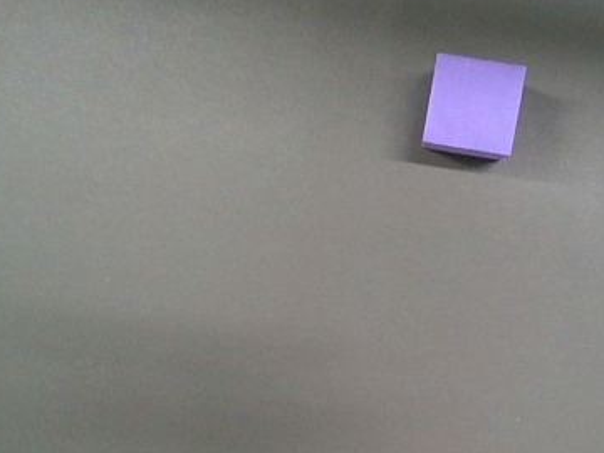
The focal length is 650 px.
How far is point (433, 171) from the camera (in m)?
0.504
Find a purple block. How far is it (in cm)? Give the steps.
Location: (475, 94)
Edge pixels: (466, 153), (482, 60)
Size in pixels = sqrt((482 - 466)^2 + (153 - 60)^2) = 94 px
Real size ≈ 6.1 cm
Distance = focal length * real size / size in pixels = 650 * 6.1 / 94 = 42.2 cm
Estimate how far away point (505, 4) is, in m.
0.483
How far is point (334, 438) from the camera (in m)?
0.541
